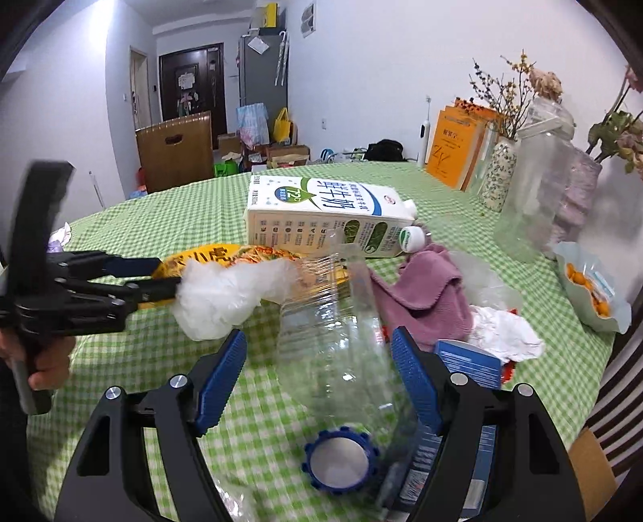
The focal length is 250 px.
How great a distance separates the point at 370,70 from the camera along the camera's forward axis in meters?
0.944

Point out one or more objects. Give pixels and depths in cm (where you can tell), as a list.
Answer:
- blue cap [342,462]: 13.2 cm
- pink cloth [422,293]: 18.5 cm
- blue box [466,361]: 14.1 cm
- clear plastic bottle [342,341]

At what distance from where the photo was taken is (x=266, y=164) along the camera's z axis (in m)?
2.108

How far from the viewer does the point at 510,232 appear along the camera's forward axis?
337 mm

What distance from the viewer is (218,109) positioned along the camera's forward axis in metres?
3.396

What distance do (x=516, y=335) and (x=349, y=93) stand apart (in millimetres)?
1506

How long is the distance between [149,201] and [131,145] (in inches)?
108.08

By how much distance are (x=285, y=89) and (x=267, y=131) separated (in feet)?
2.028

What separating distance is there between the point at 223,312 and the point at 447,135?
0.705 meters

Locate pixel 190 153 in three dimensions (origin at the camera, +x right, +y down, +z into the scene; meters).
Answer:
(-0.615, -0.531, 0.972)

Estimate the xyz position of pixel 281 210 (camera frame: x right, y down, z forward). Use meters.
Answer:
(-0.040, -0.056, 0.248)

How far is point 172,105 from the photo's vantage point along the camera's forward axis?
9.844ft

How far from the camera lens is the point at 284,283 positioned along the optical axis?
0.624 ft

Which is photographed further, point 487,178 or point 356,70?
point 356,70

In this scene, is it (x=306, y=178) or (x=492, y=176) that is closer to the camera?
(x=306, y=178)

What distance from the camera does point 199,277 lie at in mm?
168

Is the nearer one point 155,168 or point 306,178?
point 306,178

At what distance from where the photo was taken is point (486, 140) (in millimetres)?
470
